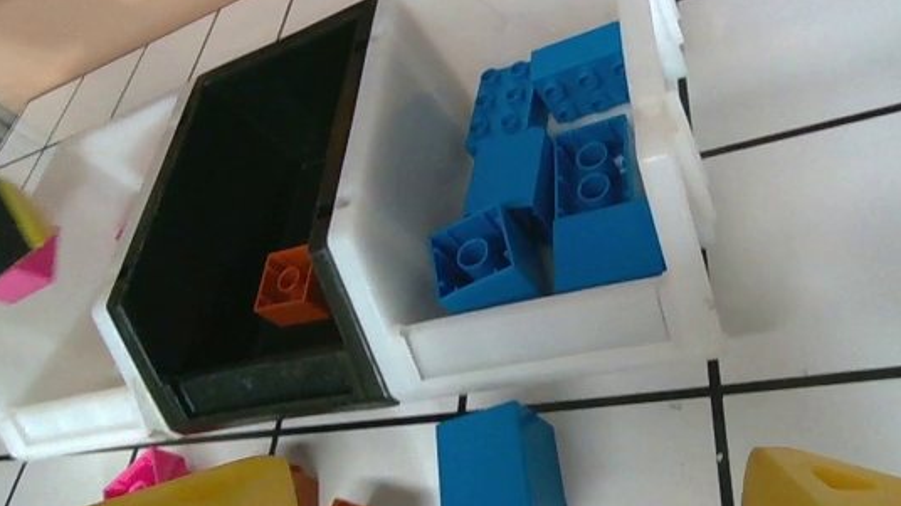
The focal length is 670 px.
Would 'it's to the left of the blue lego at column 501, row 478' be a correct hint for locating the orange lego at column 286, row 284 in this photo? yes
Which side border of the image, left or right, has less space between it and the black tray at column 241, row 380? left
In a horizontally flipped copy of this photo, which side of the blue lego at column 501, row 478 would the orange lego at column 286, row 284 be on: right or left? right
